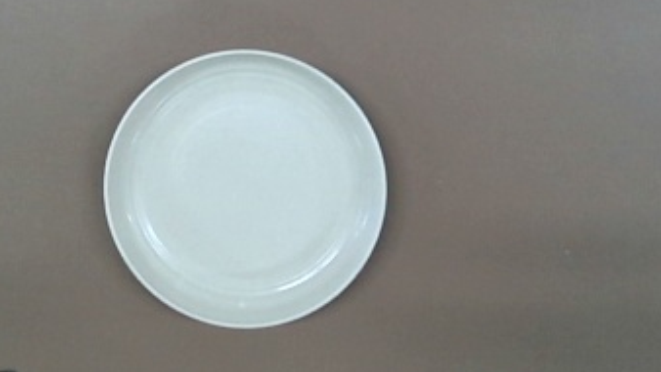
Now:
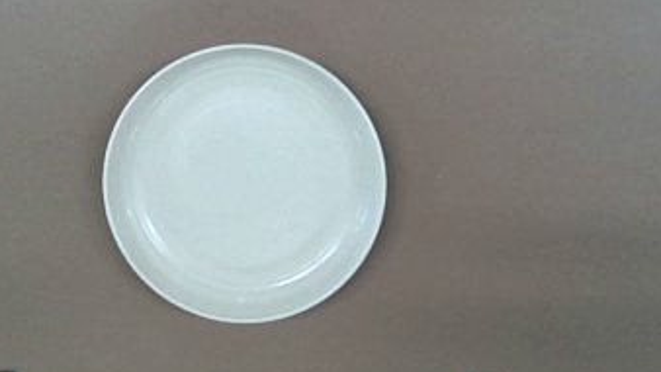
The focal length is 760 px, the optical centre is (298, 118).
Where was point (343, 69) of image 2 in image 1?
[343, 75]
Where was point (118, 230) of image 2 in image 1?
[119, 234]
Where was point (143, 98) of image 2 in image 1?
[144, 104]
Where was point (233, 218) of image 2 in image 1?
[234, 223]
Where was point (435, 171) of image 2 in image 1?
[435, 176]
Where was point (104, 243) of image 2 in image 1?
[105, 248]
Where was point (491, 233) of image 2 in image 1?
[491, 239]
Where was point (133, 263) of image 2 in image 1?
[134, 268]
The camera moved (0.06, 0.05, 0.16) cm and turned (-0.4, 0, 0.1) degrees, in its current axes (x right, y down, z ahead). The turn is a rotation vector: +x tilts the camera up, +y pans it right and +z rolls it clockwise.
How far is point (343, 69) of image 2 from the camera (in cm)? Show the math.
Match in image 1: (343, 75)
Lens distortion: small
Without the rotation = (343, 75) rotated by (0.4, 0, -0.1) degrees = (343, 70)
Shift in y = 70 - 69 = 1 px, too small to triangulate
Depth by eye ≈ 54.8 cm
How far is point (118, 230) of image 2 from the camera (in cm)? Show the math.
Match in image 1: (119, 234)
Lens distortion: small
Without the rotation = (119, 234) rotated by (0.4, 0, -0.1) degrees = (119, 229)
Shift in x = 119 - 118 = 1 px, too small to triangulate
Depth by eye ≈ 54.0 cm
